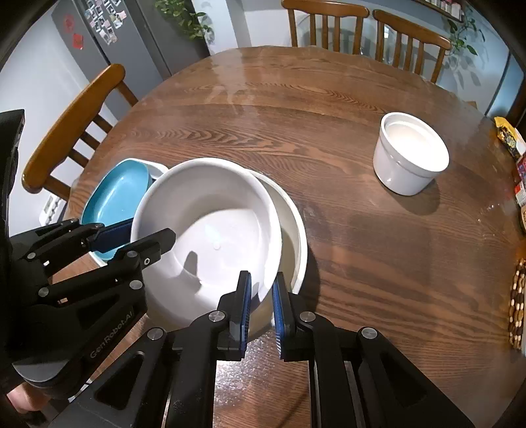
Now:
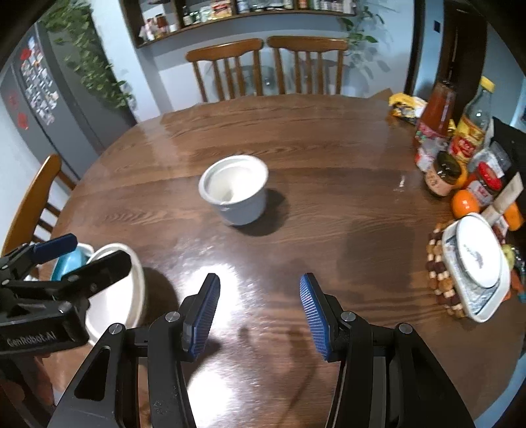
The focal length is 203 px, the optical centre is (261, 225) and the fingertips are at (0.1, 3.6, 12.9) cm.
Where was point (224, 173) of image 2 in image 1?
[394, 127]
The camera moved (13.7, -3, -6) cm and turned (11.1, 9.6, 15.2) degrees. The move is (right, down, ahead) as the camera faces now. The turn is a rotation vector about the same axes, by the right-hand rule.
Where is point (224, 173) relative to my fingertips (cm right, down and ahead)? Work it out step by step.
Same point in image 1: (394, 127)
Lens distortion: too large to triangulate
Depth by eye ≈ 26.8 cm
Right of the camera ≈ -5.1 cm
Down from the camera ≈ -7.1 cm
Offset = (right, down, depth) - fingertips = (-5.1, -7.1, 26.8) - (0.1, 3.6, 12.9) = (-5.2, -10.7, 13.9) cm
Between the fingers? no
